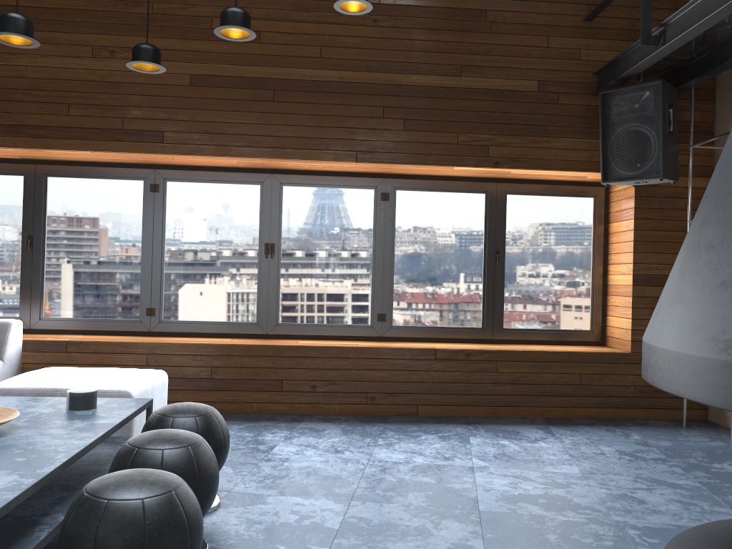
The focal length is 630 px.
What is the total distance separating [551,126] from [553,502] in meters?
3.05

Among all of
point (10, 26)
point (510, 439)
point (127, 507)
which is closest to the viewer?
point (127, 507)

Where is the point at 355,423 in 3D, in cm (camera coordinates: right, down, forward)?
(-8, 110, 463)

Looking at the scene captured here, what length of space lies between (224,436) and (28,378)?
55.2 inches

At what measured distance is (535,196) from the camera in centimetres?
549

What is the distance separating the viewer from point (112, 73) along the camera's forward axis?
188 inches

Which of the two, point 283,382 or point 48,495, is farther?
point 283,382

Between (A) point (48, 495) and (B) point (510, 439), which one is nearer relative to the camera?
(A) point (48, 495)

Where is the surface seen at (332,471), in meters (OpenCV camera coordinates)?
(-0.18, 1.08, 3.46)

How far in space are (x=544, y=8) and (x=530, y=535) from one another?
4.04 metres

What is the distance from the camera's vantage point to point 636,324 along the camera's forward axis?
506 cm

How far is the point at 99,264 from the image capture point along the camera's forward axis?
206 inches

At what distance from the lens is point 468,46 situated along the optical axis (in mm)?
4981

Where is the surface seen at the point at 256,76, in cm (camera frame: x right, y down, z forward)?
(-84, -151, 486)

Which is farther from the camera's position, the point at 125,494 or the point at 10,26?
the point at 10,26

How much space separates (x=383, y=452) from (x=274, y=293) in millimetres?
1927

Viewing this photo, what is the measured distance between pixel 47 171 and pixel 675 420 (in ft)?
17.9

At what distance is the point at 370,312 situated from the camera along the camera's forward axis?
17.7 feet

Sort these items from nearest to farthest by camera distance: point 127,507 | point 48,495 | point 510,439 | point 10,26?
1. point 127,507
2. point 48,495
3. point 10,26
4. point 510,439

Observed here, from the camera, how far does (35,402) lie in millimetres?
2995

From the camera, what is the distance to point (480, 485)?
3.30 metres

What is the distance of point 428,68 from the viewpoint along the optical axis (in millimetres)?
4955

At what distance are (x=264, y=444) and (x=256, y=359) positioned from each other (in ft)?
3.22
